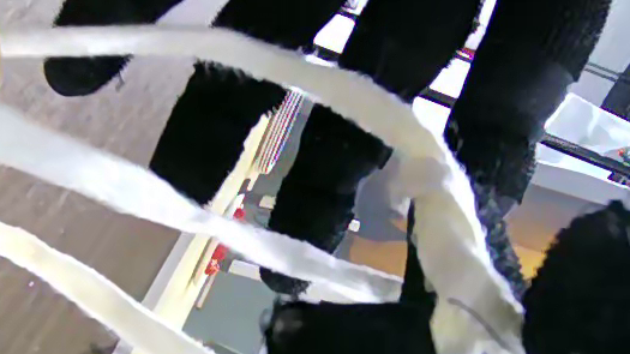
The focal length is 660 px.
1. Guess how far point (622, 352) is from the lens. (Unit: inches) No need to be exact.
3 in
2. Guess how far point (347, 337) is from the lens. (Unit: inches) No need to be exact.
3 in
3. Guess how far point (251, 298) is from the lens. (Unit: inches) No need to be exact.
25 in
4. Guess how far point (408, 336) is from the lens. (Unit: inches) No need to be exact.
3 in
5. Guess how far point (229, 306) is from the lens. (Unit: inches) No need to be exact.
25 in
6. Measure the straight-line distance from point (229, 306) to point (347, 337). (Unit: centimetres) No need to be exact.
58 cm
